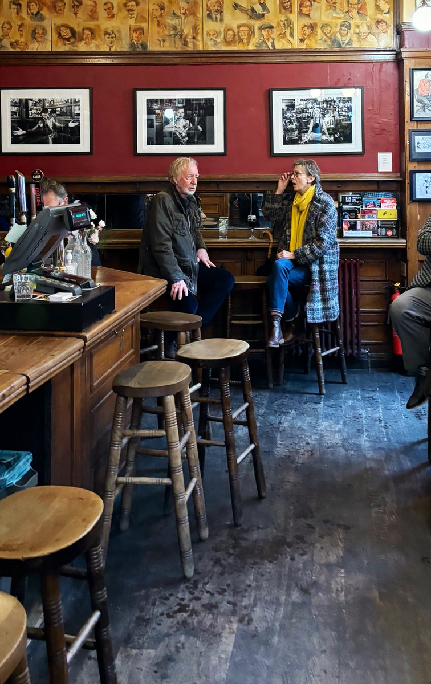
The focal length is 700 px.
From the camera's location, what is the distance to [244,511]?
10.3 feet

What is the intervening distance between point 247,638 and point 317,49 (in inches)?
198

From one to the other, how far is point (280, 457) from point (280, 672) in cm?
181

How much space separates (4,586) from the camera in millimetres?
2234

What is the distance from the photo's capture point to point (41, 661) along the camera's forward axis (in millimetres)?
2096

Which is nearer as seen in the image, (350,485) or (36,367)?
(36,367)

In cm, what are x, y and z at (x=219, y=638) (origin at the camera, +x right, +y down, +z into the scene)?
(1, 94, 222)

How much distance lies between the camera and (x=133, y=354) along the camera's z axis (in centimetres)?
344

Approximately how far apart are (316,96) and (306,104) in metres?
0.11

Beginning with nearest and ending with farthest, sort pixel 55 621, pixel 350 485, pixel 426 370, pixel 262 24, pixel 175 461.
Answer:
1. pixel 55 621
2. pixel 175 461
3. pixel 350 485
4. pixel 426 370
5. pixel 262 24

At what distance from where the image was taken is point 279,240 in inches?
222

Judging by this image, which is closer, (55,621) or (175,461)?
(55,621)

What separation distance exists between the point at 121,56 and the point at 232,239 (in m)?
1.84

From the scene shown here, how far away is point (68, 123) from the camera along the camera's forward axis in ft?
19.8

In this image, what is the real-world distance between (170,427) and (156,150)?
3.99m

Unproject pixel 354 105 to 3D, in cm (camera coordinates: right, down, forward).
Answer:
(118, -201, 593)

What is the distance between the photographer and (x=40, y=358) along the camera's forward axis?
6.31ft

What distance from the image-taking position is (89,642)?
6.08 ft

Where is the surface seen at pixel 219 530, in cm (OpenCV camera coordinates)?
(2, 80, 298)

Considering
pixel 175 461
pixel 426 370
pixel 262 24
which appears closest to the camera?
pixel 175 461

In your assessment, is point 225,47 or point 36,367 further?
point 225,47

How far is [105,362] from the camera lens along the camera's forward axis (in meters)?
2.93

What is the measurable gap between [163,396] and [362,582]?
996 mm
